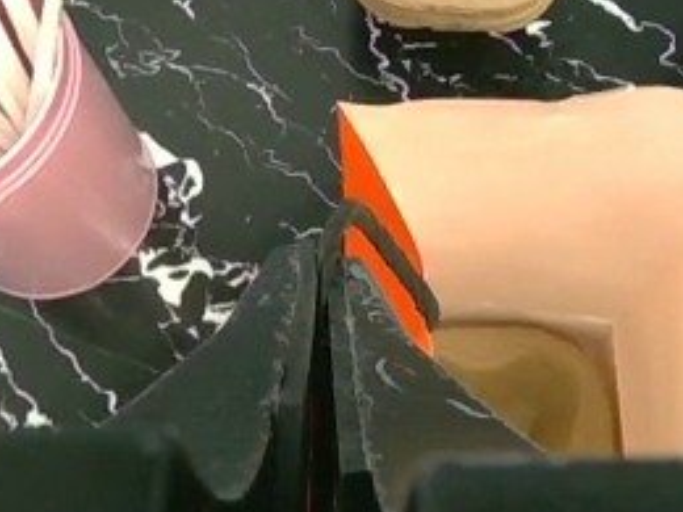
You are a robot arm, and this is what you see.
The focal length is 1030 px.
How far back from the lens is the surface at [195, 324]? Somewhere near 19.6 inches.
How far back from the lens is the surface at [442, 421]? Somewhere near 3.4 inches.
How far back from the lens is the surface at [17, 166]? Somewhere near 14.4 inches.
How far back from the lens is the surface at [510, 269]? Somewhere near 10.1 inches.
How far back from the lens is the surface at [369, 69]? Somewhere near 20.8 inches.
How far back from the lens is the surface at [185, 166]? Somewhere near 20.4 inches.
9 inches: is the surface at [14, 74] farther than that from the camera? Yes.
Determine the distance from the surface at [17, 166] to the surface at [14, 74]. Approximately 2.4 inches.
